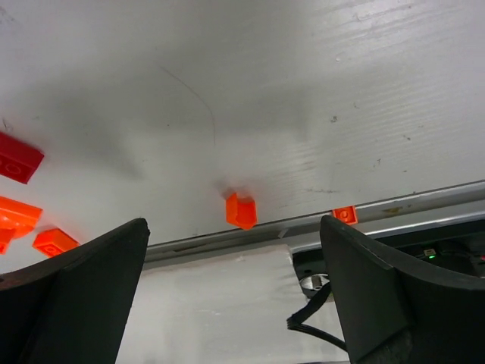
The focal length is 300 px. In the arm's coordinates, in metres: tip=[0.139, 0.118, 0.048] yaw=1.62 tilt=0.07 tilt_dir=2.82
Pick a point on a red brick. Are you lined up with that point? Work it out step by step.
Red brick: pixel (16, 158)
Spot straight below the gripper: (233, 182)
Offset right in the picture ≈ -0.098 m
Offset up in the picture ≈ 0.033 m
Picture right, in the arm's axes = (cos(yaw), sin(yaw)) = (cos(1.62), sin(1.62)) = (-0.049, 0.999)
Picture up, in the arm's axes = (-sin(yaw), cos(yaw)) = (-0.999, -0.049)
Move = offset right × picture right + offset up × picture up = -0.098 × (-0.049, 0.999) + 0.033 × (-0.999, -0.049) = (-0.028, -0.100) m
Target = tip + move = (0.139, 0.118) + (-0.028, -0.100) = (0.111, 0.018) m
Distance to move = √((-0.028)² + (-0.100)²) = 0.104 m
Lined up (within 0.02 m)? 0.104 ≥ 0.02, so no
